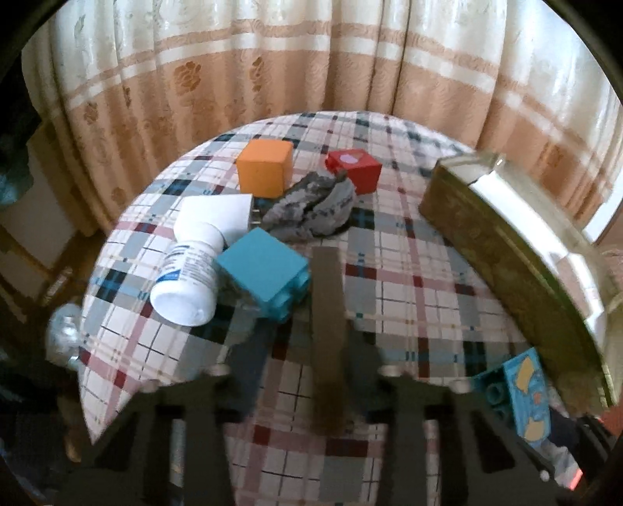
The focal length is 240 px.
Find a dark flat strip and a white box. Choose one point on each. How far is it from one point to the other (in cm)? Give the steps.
Dark flat strip: pixel (327, 311), depth ≈ 10.8 cm
White box: pixel (217, 214), depth ≈ 15.0 cm
Offset in the image plane ≈ 8.8 cm
Depth offset = 15.0 - 10.8 = 4.2 cm
Total distance = √(offset in the image plane² + depth offset²) = √(8.8² + 4.2²) = 9.8 cm
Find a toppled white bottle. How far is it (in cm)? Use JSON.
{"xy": [187, 284], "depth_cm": 10.2}
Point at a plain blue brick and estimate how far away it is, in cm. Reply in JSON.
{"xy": [264, 273], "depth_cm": 11.4}
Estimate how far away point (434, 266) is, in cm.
16.1
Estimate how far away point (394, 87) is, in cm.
32.6
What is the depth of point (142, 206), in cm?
17.1
